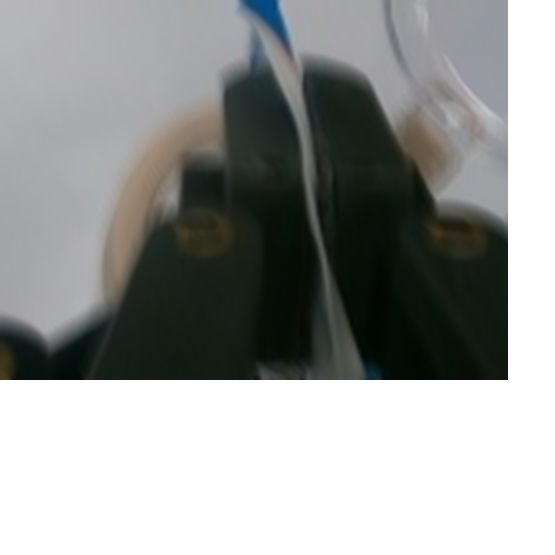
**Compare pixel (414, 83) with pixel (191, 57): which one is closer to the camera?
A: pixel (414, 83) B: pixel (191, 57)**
A

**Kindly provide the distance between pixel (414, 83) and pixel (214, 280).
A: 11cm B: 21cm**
A

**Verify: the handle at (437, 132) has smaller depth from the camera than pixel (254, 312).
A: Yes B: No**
B

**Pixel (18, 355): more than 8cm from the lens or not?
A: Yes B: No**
B

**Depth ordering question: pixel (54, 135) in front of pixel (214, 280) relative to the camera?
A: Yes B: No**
B

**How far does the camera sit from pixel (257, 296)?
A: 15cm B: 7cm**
B

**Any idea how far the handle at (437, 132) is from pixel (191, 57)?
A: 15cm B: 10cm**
A

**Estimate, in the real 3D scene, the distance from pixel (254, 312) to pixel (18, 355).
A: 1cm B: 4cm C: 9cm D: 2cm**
D

